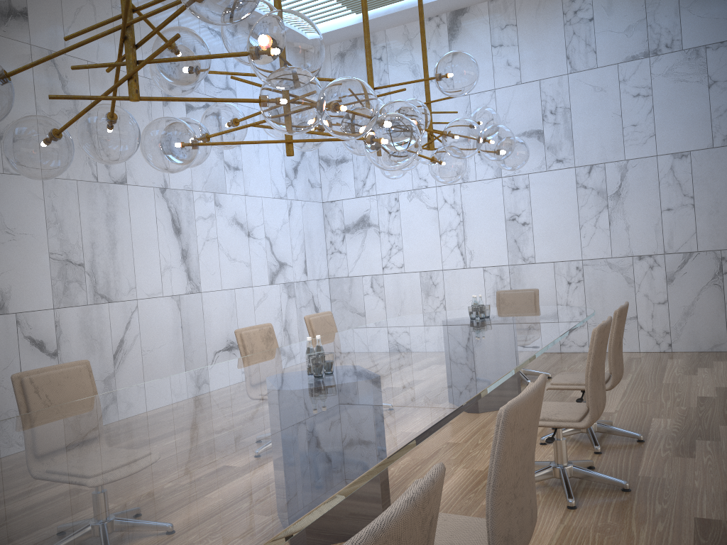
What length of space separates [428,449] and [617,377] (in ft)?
4.78

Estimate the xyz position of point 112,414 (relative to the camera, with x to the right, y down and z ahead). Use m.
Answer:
(-1.15, 0.65, 2.89)

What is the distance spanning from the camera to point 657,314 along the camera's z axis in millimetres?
8064

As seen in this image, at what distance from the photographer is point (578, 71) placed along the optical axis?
836 centimetres

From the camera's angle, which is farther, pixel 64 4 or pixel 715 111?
pixel 715 111

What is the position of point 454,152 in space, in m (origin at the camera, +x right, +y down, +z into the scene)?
(0.63, -0.83, 4.32)

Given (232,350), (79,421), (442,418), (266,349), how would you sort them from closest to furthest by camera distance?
(442,418) → (79,421) → (266,349) → (232,350)

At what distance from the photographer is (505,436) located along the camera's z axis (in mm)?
1821

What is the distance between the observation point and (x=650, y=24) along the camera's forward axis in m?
7.94

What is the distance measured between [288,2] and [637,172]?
5.20 meters

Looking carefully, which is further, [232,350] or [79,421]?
[232,350]

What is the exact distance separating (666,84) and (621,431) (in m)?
5.20

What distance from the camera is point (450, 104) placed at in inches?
363

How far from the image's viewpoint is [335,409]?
263 cm

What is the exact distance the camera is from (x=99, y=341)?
20.9 feet

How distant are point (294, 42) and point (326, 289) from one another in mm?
8155

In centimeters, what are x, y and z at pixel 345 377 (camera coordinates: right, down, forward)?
(-10, 56, 337)

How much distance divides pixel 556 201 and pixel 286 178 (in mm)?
3928

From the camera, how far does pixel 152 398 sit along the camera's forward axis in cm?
321

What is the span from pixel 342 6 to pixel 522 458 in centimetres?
823

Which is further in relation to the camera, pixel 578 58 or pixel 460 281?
pixel 460 281

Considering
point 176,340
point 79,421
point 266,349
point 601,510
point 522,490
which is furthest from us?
point 176,340

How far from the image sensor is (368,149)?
3.03m
